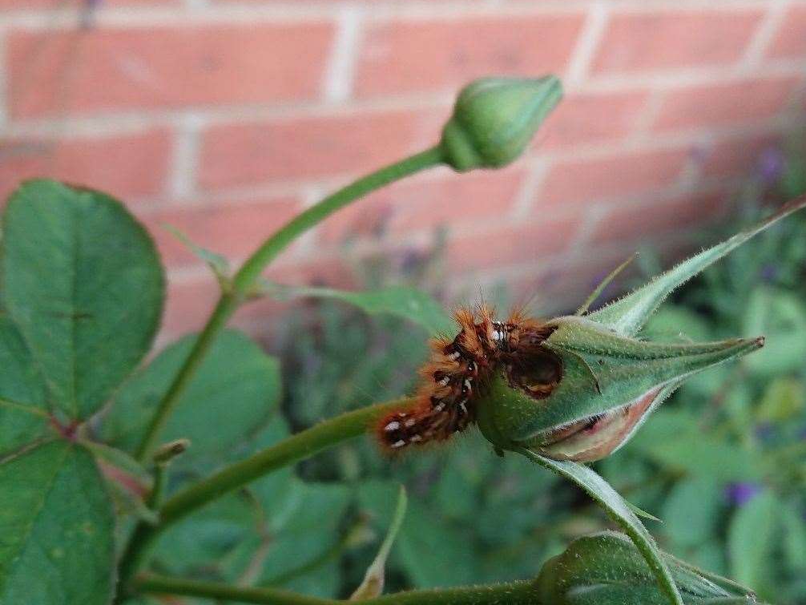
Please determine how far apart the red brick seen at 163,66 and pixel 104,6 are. about 7.5 centimeters
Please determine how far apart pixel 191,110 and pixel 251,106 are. about 5.0 centimeters
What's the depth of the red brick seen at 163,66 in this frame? about 94.5 centimeters
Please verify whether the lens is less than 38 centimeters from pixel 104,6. no
